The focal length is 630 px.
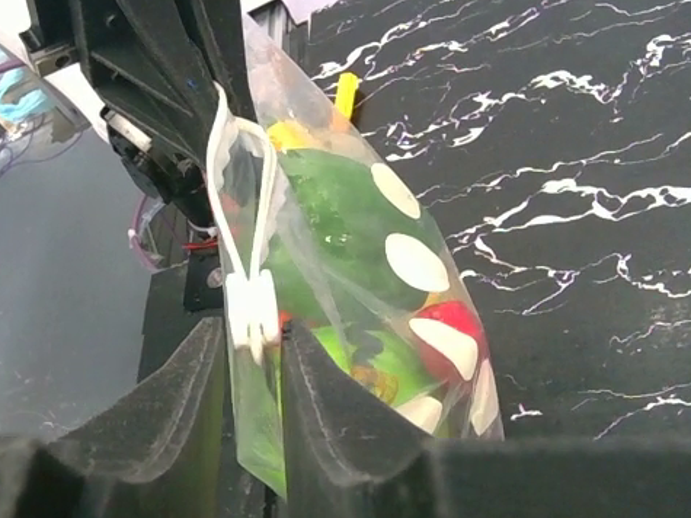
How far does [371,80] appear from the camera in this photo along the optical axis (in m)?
0.590

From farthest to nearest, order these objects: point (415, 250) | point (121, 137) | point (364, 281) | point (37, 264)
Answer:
point (37, 264) > point (121, 137) > point (415, 250) > point (364, 281)

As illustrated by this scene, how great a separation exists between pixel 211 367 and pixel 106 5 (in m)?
0.153

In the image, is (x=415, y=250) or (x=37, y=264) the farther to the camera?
(x=37, y=264)

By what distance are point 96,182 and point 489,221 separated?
458mm

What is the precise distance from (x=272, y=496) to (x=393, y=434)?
0.340 meters

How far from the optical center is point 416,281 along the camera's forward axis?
0.753ft

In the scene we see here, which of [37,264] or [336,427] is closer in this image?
[336,427]

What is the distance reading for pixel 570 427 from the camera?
1.146 feet

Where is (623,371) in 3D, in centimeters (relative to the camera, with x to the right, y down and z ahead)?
(14.5, 5.9, 35.6)

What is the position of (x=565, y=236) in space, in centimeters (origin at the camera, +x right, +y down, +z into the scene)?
(13.5, -1.4, 41.6)

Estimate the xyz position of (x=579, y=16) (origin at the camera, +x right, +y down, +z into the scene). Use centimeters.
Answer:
(18.4, -19.3, 52.4)

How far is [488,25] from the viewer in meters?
0.566

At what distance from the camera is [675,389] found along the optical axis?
0.341 meters

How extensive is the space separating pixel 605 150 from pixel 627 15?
0.446ft

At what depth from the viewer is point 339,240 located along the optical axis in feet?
0.749

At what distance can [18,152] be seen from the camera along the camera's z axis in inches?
32.54

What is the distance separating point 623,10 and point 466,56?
119 mm

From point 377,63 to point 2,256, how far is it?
0.474 m

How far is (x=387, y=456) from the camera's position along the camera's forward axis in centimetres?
7.4

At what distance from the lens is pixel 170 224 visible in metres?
0.586

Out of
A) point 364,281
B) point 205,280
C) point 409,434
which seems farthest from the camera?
point 205,280
